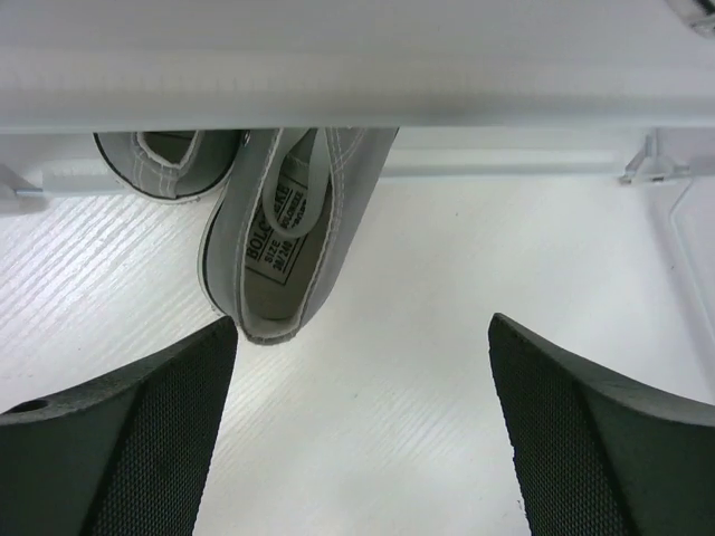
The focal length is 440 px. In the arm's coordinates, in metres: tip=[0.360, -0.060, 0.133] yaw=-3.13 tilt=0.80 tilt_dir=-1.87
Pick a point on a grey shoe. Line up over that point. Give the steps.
Grey shoe: pixel (284, 222)
Spot straight below the gripper: (302, 279)
Error right in the picture ~ -0.011 m
Error up in the picture ~ 0.033 m
Picture right, in the arm's axes = (cos(yaw), sin(yaw)) = (cos(-3.13), sin(-3.13)) = (-1.000, -0.012)
Picture up, in the arm's axes = (-sin(yaw), cos(yaw)) = (0.012, -1.000)
Move = error right * picture right + error up * picture up = -0.011 * (-1.000, -0.012) + 0.033 * (0.012, -1.000) = (0.011, -0.033) m
Target = tip + move = (0.360, -0.060) + (0.011, -0.033) = (0.371, -0.093) m
Distance to move = sqrt(0.011**2 + (-0.033)**2) = 0.035 m
Already lined up (within 0.02 m)? 0.035 >= 0.02, so no
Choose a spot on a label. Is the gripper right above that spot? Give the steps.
Label: pixel (272, 254)
Spot straight below the gripper: (302, 279)
Error right in the picture ~ -0.018 m
Error up in the picture ~ 0.015 m
Picture right, in the arm's axes = (cos(yaw), sin(yaw)) = (cos(-3.13), sin(-3.13)) = (-1.000, -0.012)
Picture up, in the arm's axes = (-sin(yaw), cos(yaw)) = (0.012, -1.000)
Move = error right * picture right + error up * picture up = -0.018 * (-1.000, -0.012) + 0.015 * (0.012, -1.000) = (0.018, -0.015) m
Target = tip + move = (0.360, -0.060) + (0.018, -0.015) = (0.378, -0.075) m
Distance to move = sqrt(0.018**2 + (-0.015)**2) = 0.023 m
Lined up (within 0.02 m)? 0.023 >= 0.02, so no
